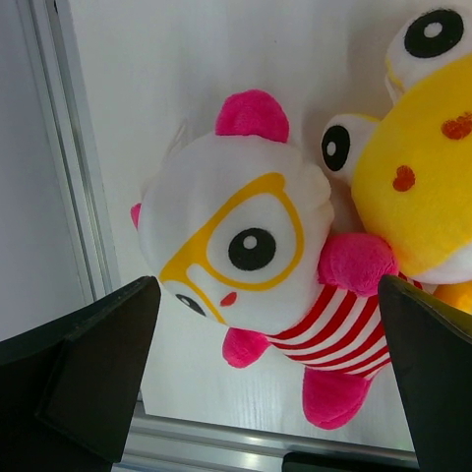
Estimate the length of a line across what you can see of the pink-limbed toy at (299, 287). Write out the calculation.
Real size ~ 17.2 cm
Opposite edges: (183, 149), (374, 376)
Size in pixels = sqrt((374 - 183)**2 + (376 - 149)**2) = 297 px
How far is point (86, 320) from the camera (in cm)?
9.8
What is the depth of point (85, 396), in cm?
9.2
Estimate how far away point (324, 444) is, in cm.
31.7
